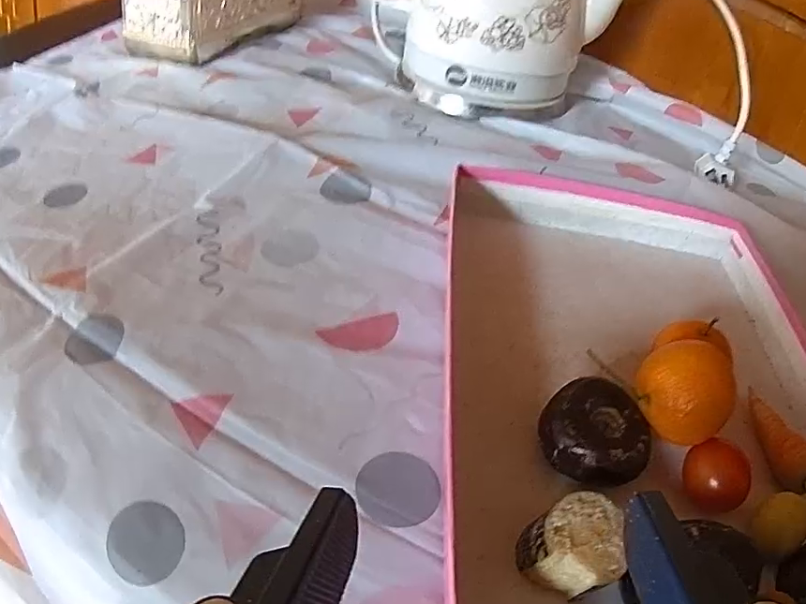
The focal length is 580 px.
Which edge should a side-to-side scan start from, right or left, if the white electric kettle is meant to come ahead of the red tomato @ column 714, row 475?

left

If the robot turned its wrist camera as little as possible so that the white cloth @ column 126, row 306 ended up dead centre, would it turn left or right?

left

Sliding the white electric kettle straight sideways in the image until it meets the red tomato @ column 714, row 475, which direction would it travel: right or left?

right

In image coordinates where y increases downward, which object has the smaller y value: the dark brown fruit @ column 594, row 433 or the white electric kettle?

the white electric kettle

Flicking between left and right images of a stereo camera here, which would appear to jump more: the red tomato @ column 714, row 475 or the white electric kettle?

the red tomato

